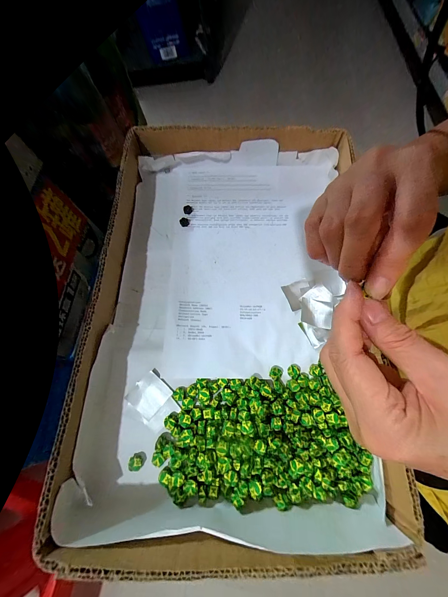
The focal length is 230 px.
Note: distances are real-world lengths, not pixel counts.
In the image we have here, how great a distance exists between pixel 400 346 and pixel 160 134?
0.356 meters

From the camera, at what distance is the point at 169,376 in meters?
0.243

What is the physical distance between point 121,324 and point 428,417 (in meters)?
0.270

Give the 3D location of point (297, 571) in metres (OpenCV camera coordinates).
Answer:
(0.050, 0.185, 0.158)

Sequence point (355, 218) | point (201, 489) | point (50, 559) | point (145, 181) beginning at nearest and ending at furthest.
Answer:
point (355, 218)
point (50, 559)
point (201, 489)
point (145, 181)

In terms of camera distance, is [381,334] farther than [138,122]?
No

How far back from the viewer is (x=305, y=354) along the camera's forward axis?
10.27 inches

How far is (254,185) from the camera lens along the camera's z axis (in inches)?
13.38

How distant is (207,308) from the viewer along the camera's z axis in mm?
281

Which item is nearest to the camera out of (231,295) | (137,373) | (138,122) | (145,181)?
(137,373)

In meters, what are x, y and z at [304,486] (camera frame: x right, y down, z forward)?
(0.073, 0.170, 0.211)

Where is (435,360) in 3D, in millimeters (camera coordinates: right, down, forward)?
(106, 31, 117)

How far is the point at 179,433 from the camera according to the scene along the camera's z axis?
0.225 m

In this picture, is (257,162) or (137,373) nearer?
(137,373)

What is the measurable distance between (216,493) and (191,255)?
252 millimetres

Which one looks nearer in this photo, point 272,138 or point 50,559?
point 50,559

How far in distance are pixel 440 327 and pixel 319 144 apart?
0.282m

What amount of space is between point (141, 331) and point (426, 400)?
0.826ft

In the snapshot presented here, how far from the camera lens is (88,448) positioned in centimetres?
24.5

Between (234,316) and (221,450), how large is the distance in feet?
0.442

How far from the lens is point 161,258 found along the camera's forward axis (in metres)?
0.302

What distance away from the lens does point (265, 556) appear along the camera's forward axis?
0.166 metres

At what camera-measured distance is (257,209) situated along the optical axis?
32.5cm
